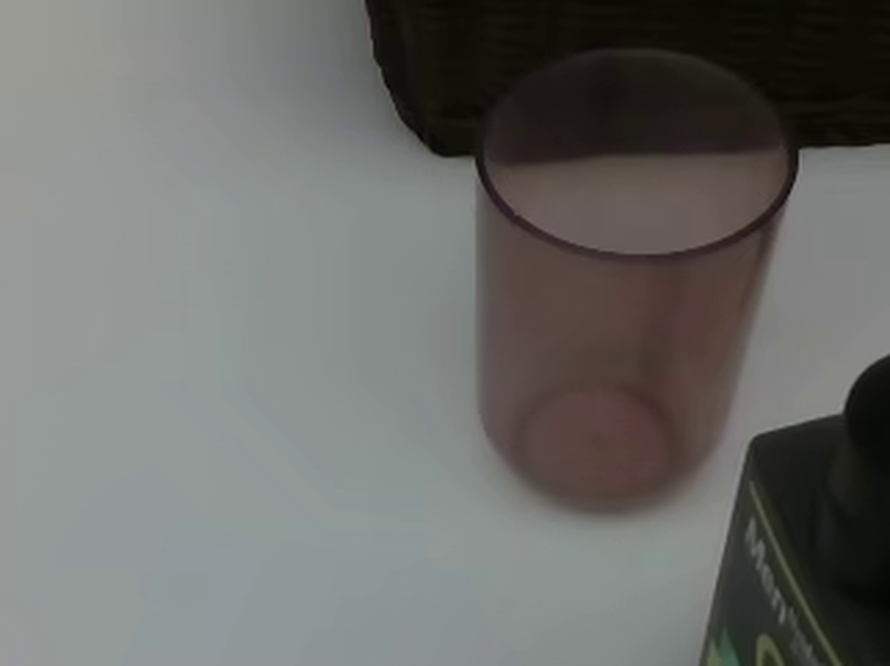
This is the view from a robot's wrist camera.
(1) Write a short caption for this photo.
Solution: Translucent cup on a pale surface
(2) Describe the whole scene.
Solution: An empty, translucent pinkish cup stands on a pale, plain surface. Behind it is part of a dark woven basket, and a dark bottle with a printed label is partly visible in the lower right corner.
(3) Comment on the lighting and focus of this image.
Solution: The image is dim and rather soft, with blurry details.
(4) Could you tell me whether the translucent pink cup @ (634, 277) would fit into a gap 10 centimeters wide? Return a boolean.
Solution: true
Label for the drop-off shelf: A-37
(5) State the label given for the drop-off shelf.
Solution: A-37
